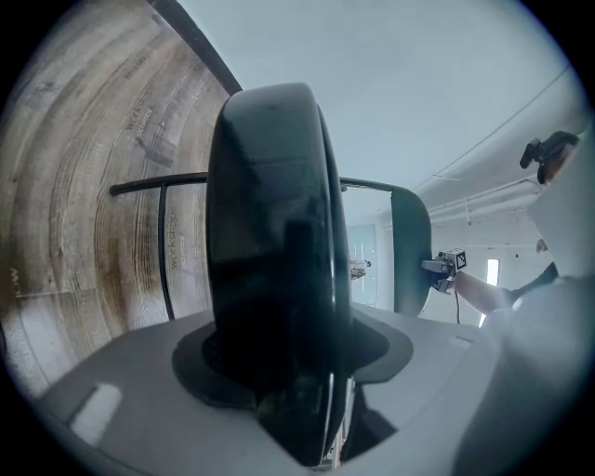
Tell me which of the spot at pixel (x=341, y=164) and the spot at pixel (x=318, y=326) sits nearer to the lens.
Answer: the spot at pixel (x=318, y=326)
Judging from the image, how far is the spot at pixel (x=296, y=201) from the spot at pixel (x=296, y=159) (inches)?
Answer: ~0.9 inches
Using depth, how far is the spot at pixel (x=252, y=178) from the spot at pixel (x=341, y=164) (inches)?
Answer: ~64.2 inches
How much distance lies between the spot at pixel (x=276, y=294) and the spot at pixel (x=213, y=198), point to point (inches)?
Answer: ~2.3 inches
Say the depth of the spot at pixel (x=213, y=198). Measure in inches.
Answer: ~2.5 inches
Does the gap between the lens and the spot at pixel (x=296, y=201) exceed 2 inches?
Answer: yes
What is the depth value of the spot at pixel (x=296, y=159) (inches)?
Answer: ~2.7 inches
